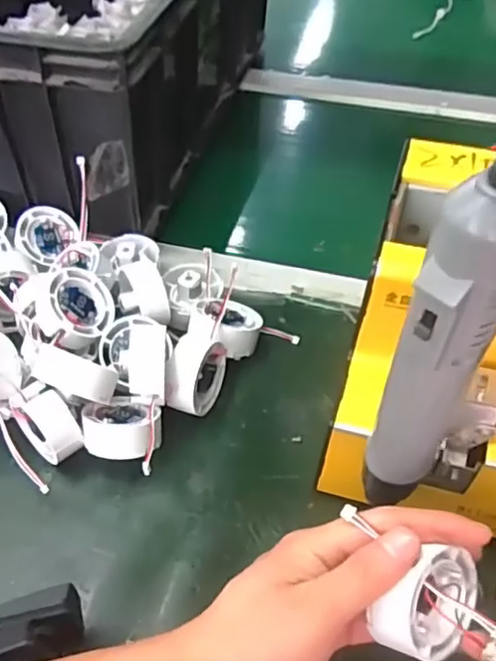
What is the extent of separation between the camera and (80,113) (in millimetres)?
507

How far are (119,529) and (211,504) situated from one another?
0.064 m

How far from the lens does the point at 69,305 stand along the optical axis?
44.6 cm

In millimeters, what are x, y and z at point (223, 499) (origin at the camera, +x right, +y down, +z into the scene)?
(-17, 113, 390)

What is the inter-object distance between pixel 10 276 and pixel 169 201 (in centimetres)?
19.5

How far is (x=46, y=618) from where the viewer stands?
0.921 ft

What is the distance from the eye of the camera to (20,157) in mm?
539

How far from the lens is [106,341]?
1.474ft

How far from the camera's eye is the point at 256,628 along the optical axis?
238mm

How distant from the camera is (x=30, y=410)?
386mm

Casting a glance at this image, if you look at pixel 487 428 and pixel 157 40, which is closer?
pixel 487 428

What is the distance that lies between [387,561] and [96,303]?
11.76 inches

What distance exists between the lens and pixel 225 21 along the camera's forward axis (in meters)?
0.721

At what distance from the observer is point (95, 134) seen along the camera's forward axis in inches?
20.35

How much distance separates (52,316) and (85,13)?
0.557 m

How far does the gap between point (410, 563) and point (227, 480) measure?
17.2 centimetres

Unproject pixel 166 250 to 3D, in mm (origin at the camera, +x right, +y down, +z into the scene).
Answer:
(-75, -65, 568)

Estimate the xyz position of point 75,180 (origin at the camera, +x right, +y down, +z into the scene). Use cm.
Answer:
(-14.7, -11.8, 53.7)

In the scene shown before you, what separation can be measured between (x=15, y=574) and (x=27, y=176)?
1.136 ft
